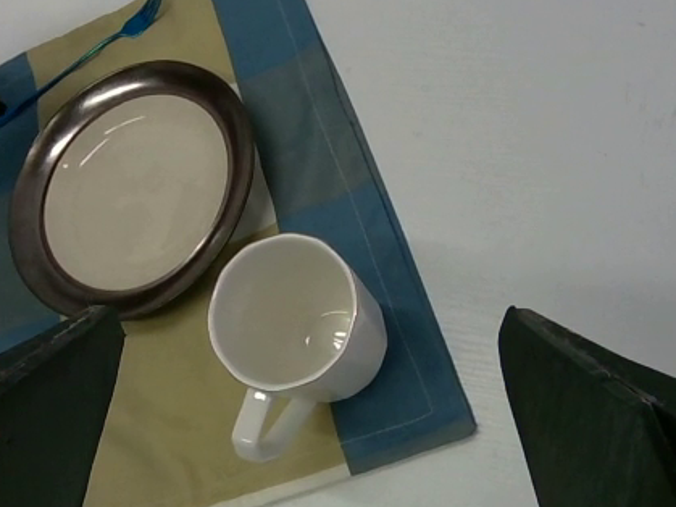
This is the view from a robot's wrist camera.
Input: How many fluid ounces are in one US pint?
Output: 16 fluid ounces
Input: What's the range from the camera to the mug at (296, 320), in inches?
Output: 15.9
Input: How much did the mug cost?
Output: I can't tell its price from the photo.
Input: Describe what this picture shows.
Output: A white mug, a plate with a dark metallic rim and a blue fork sit on a blue and tan cloth on a white surface, with two dark gripper fingers at the edges.
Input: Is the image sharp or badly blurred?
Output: It is a little soft, but not badly blurred.
